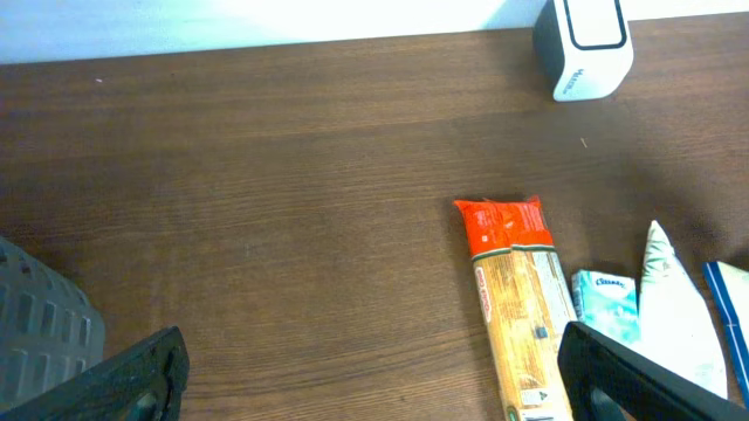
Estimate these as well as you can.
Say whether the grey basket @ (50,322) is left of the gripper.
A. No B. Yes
B
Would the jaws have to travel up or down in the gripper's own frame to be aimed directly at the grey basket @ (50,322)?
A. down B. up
A
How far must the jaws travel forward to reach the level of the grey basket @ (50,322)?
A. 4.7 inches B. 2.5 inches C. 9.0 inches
A
